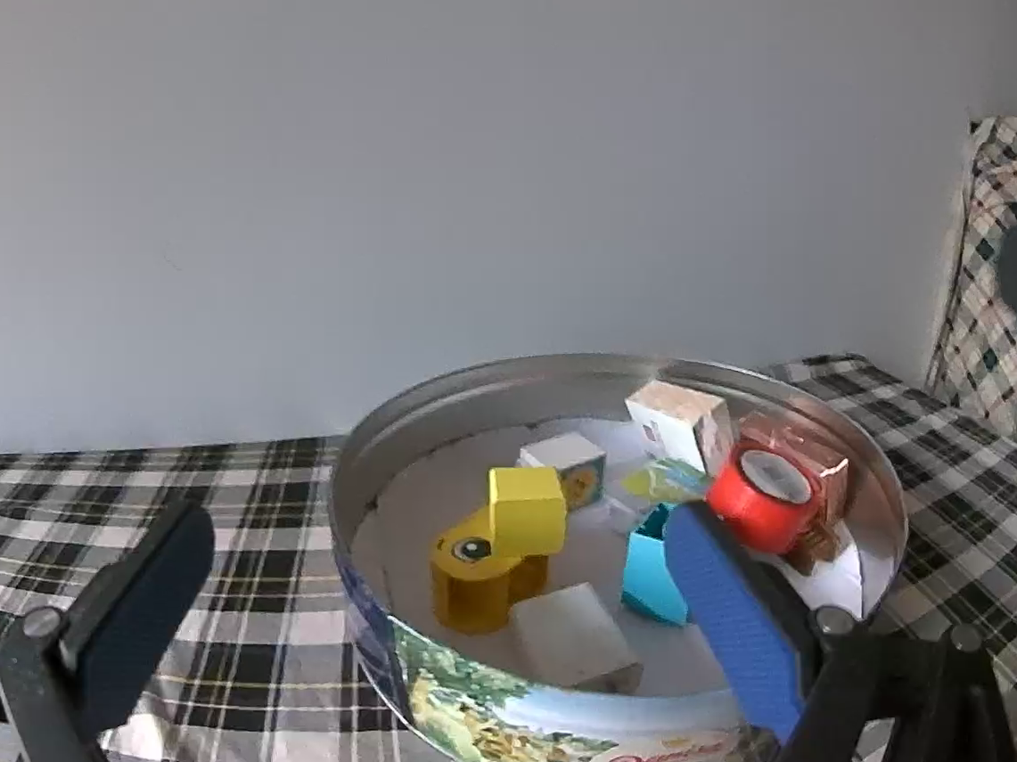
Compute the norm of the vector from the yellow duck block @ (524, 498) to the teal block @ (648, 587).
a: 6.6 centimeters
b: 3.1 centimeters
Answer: a: 6.6 centimeters
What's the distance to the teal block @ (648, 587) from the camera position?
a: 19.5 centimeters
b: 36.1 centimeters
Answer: a: 19.5 centimeters
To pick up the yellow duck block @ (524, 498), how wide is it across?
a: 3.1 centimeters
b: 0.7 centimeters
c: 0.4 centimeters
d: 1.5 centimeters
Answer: a: 3.1 centimeters
